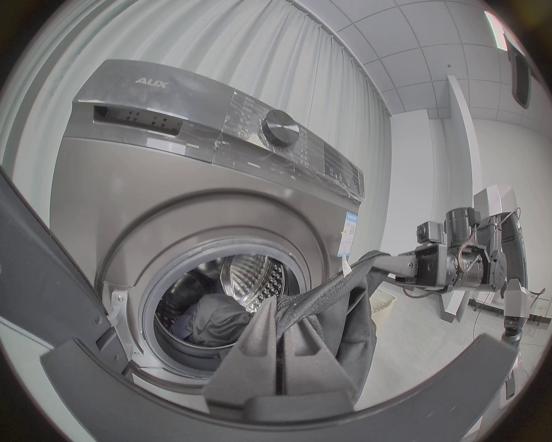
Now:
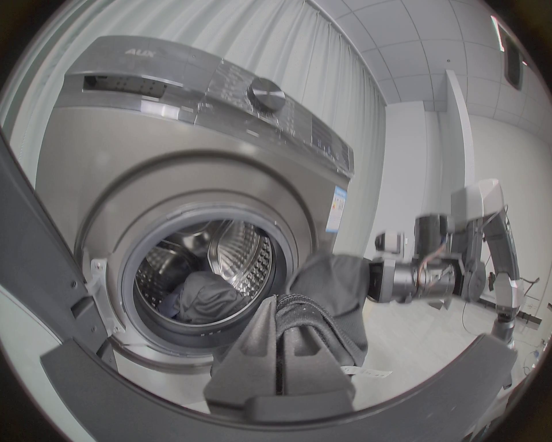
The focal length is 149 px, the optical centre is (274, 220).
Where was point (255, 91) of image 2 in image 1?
[270, 125]
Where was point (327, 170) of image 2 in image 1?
[339, 197]
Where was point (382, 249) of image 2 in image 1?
moved
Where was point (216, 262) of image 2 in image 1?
[228, 283]
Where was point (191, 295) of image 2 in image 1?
[204, 317]
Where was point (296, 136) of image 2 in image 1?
[310, 168]
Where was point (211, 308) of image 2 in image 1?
[224, 331]
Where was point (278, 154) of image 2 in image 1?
[293, 187]
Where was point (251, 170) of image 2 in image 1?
[268, 205]
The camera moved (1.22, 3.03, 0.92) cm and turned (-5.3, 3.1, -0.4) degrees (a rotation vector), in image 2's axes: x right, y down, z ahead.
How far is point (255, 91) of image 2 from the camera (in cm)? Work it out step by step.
Match in image 1: (270, 125)
Lens distortion: too large to triangulate
Estimated depth ≈ 16.6 cm
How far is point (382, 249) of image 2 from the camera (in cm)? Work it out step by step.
Match in image 1: it moved, so can't triangulate
Estimated depth ≈ 17.6 cm
